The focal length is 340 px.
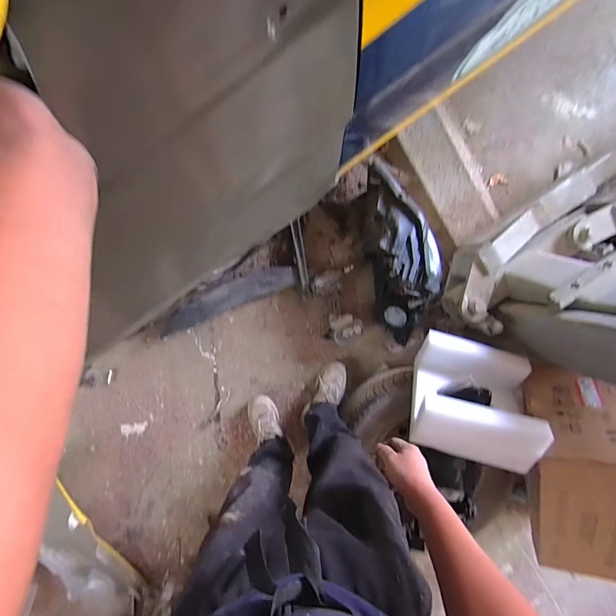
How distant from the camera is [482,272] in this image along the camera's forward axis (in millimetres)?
1041

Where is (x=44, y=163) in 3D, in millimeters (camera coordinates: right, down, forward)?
(-192, -105, 247)

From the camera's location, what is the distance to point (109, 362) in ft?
4.03

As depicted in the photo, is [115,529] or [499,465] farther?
[115,529]

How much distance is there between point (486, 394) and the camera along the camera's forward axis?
0.94 m

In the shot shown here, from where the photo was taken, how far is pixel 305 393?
128.1 cm

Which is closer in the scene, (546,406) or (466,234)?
(546,406)

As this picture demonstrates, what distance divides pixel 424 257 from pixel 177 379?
97.0 centimetres

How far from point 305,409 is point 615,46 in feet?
5.82

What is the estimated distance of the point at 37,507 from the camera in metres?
0.16

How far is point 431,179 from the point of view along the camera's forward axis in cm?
121.0

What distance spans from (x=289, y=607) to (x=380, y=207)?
0.99m

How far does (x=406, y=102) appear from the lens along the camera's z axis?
739 mm

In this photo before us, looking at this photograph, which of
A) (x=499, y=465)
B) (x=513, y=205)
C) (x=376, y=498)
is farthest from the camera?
(x=513, y=205)

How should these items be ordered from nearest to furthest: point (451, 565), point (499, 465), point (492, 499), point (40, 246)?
point (40, 246) → point (451, 565) → point (499, 465) → point (492, 499)

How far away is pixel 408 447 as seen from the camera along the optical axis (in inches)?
24.29

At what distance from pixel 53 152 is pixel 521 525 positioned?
1831mm

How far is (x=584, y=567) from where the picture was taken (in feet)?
3.63

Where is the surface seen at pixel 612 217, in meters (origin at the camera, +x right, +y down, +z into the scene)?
(0.943, -0.281, 1.051)

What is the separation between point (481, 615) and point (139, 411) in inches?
47.55

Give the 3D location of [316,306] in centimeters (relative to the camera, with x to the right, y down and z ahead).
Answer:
(3.0, -0.5, 124.8)

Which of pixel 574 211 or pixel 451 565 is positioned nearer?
pixel 451 565

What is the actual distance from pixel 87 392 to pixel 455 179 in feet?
5.07
